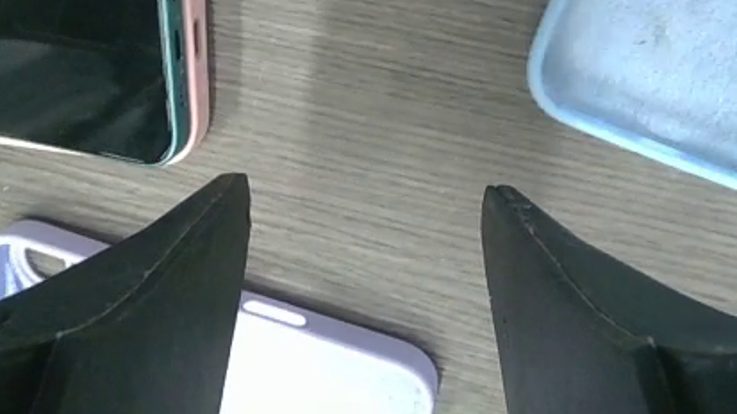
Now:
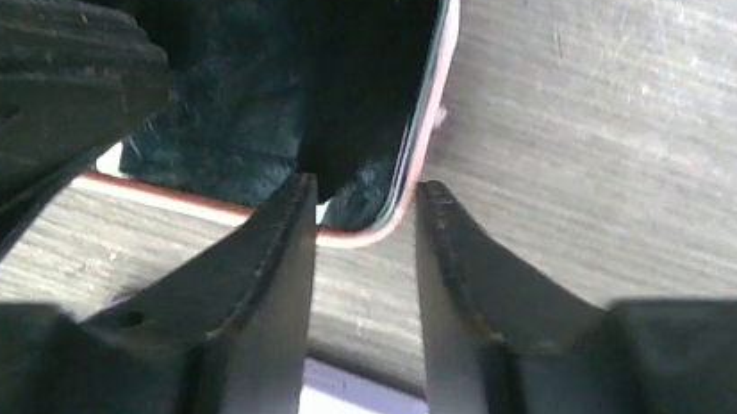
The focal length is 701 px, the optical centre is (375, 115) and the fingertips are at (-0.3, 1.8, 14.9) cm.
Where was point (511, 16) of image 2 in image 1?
out of view
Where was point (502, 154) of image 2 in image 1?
[251, 62]
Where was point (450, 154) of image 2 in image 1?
[218, 69]
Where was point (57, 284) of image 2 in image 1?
out of view
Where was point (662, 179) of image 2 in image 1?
[377, 67]
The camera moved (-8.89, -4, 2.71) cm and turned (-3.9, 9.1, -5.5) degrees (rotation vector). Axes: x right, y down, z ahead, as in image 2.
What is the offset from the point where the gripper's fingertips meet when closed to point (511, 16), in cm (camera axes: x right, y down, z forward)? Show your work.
Match in image 1: out of view, so can't triangulate
Depth by eye ≈ 14.2 cm
Right of the camera = (x − centre x) × depth / focal length = (511 − 375) × 14.2 / 701 = 2.8 cm
Down from the camera = (y − centre y) × depth / focal length = (16 − 115) × 14.2 / 701 = -2.0 cm
Offset = (right, down, depth) − fingertips = (2.8, -2.0, 14.2) − (-0.3, 1.8, 14.9) = (3.1, -3.8, -0.7) cm
Between the fingers? no
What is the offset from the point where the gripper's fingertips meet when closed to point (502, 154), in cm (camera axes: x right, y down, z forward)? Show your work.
Match in image 1: (251, 62)
Lens distortion: small
Corrected for the turn = (251, 62) rotated by (3.9, -9.1, 5.5) degrees = (139, -7)
Shift in x = 139 − 502 = -363 px
Pixels from centre = 139 − 375 = -236 px
Depth = (focal length × move right − pixels from centre × move ahead) / shift = (701 × (-8.89) − (-236) × 2.71) / (-363) = (-6231.89 − (-639.56)) / (-363) = -5592.33 / (-363) = 15.4 cm
Right of the camera = (x − centre x) × depth / focal length = (502 − 375) × 15.4 / 701 = 2.8 cm
Down from the camera = (y − centre y) × depth / focal length = (154 − 115) × 15.4 / 701 = 0.9 cm
Offset = (right, down, depth) − fingertips = (2.8, 0.9, 15.4) − (-0.3, 1.8, 14.9) = (3.1, -0.9, 0.5) cm
Between the fingers? maybe
